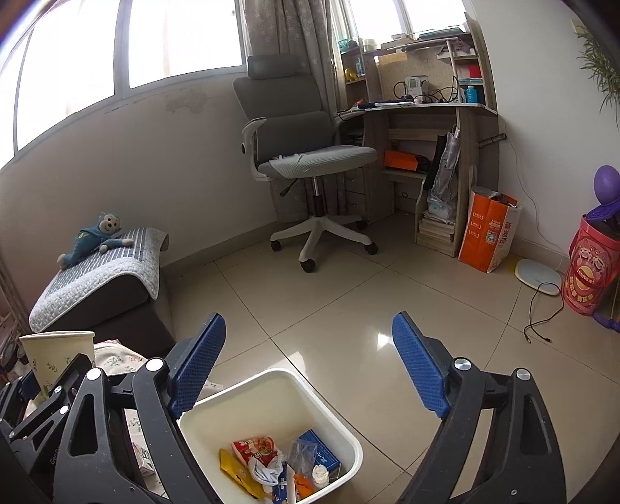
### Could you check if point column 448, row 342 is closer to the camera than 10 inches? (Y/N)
N

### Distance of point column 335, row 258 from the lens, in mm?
That's 1149 millimeters.

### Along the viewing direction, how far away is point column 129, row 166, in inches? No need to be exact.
Roughly 35 inches from the viewpoint.

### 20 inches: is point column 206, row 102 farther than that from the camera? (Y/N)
Y

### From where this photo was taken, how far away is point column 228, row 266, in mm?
About 1230 millimeters.

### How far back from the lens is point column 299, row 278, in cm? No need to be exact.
It's roughly 104 centimeters from the lens.

